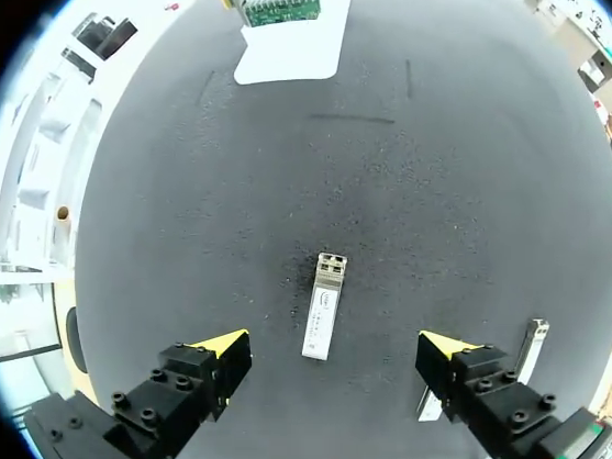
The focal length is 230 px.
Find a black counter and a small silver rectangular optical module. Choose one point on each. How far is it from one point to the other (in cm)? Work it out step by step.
Black counter: pixel (432, 201), depth ≈ 12.3 cm
Small silver rectangular optical module: pixel (324, 323), depth ≈ 11.7 cm
Gap in the image plane ≈ 9.1 cm
Depth gap = 12.3 − 11.7 = 0.6 cm
Straight-line distance = √(gap in the image plane² + depth gap²) = √(9.1² + 0.6²) = 9.1 cm
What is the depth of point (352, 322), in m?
0.122
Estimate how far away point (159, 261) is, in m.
0.132
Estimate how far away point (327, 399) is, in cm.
12.0
